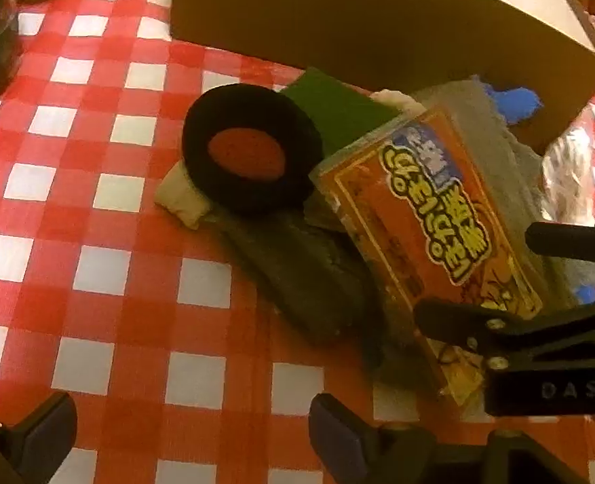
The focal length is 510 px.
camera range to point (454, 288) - 10.0 inches
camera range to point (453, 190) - 10.6 inches
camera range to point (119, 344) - 9.3 inches
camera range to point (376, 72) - 15.0 inches
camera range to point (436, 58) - 14.1 inches
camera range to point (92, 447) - 8.1 inches
